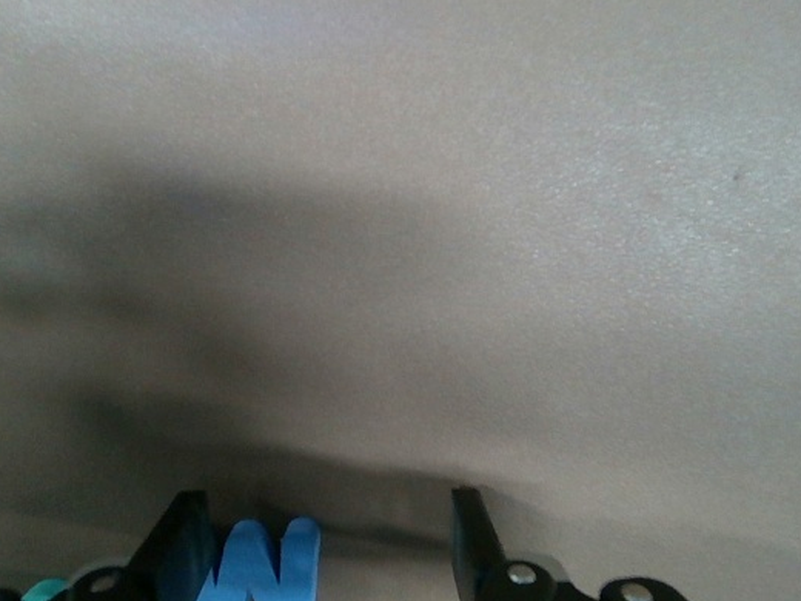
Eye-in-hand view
Quick one: lateral offset from the jaws to the blue m-like letter in cm? -> left by 1.2 centimeters
Up-down offset from the TCP line to the blue m-like letter, per the wrist camera in cm? -> down by 1.0 centimeters
